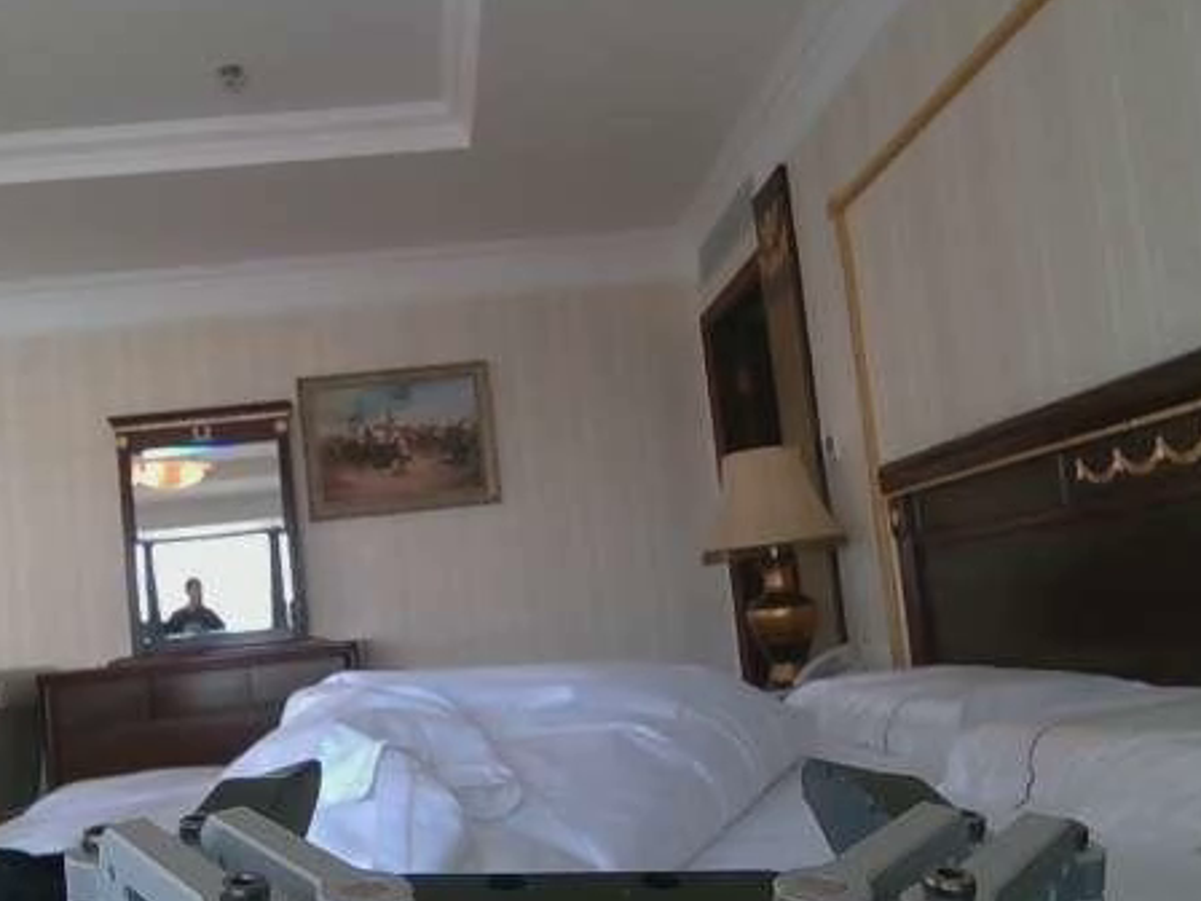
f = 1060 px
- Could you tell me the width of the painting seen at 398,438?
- 78.3 centimetres
